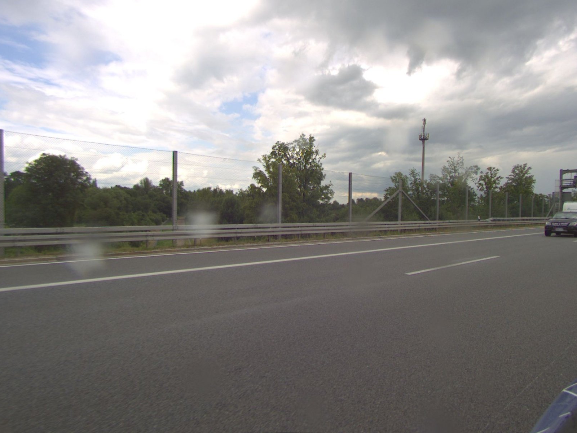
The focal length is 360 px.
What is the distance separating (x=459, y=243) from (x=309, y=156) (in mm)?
27194

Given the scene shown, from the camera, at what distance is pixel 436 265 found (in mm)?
10101

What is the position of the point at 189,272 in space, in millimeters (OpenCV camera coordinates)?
(-2414, 1321, 8706)

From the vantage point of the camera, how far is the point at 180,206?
15800 mm

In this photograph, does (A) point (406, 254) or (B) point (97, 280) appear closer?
(B) point (97, 280)

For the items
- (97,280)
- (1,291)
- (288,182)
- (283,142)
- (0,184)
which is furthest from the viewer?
(283,142)

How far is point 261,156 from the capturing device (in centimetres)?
3849

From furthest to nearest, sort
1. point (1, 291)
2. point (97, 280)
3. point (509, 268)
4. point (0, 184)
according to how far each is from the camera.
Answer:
point (0, 184) → point (509, 268) → point (97, 280) → point (1, 291)

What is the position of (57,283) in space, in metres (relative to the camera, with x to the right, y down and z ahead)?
(-4.77, 1.32, 7.37)

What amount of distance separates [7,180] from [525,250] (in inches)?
744

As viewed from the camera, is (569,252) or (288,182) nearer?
(569,252)

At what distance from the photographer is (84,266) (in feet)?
32.0

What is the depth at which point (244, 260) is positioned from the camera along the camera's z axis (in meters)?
10.9

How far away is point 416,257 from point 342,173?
11480mm

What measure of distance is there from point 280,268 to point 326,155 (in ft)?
123

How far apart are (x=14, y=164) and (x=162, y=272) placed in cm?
763

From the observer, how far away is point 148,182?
14.8 metres

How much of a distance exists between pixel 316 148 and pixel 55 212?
119 feet

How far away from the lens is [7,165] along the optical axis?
11.9 meters

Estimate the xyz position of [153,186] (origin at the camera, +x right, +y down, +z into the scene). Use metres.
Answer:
(-5.65, -1.23, 14.94)

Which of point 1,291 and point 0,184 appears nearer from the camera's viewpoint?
point 1,291

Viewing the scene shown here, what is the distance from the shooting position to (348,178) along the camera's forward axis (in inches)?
909

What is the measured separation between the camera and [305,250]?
1372 cm
